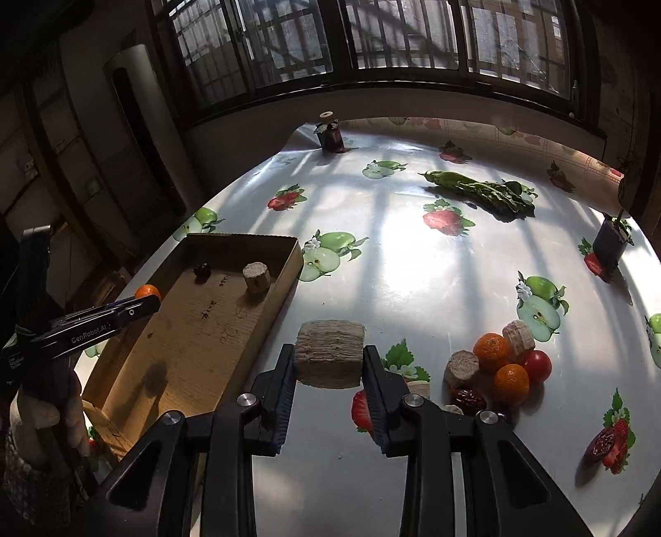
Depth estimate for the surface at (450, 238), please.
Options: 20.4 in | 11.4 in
11.4 in
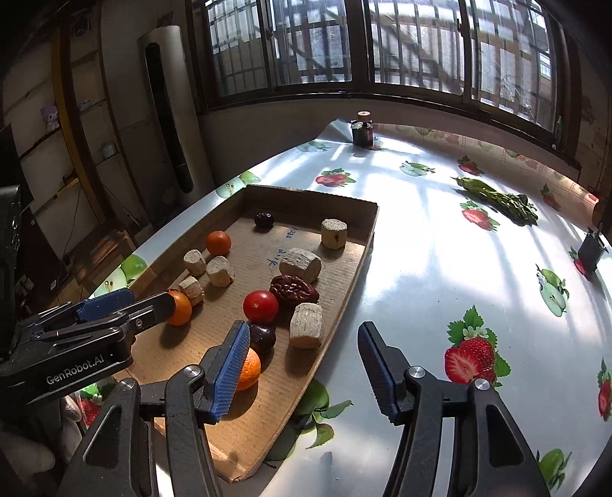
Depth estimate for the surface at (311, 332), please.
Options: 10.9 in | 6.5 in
6.5 in
